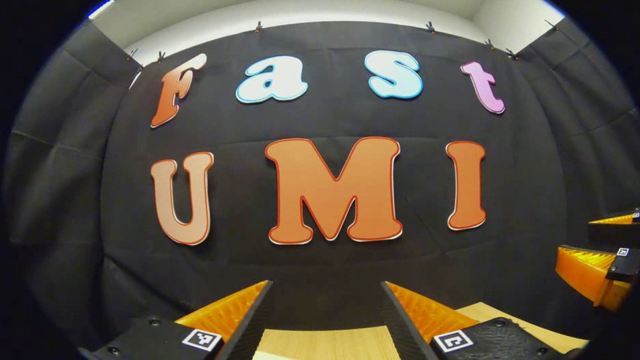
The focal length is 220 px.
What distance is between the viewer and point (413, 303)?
0.097 m

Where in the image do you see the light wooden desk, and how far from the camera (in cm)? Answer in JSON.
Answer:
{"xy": [356, 354], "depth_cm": 43.4}

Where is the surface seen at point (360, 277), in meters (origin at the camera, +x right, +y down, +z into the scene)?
(0.119, 0.329, 0.578)

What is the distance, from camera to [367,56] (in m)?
0.643

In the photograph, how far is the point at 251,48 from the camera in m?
0.656

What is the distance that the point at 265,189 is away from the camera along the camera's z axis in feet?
1.964

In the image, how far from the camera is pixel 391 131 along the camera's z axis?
0.605 m

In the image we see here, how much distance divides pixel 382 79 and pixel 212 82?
0.586m

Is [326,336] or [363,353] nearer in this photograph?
[363,353]

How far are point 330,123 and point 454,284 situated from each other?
0.746 m

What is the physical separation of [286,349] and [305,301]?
0.689ft

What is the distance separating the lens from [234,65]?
2.129 feet

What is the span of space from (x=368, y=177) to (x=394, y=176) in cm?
7.9

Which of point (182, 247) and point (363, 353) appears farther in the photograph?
point (182, 247)

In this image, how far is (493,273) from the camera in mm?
586

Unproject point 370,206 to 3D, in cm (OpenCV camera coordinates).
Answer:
(14.0, 8.2, 58.8)

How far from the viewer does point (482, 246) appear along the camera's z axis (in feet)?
1.951
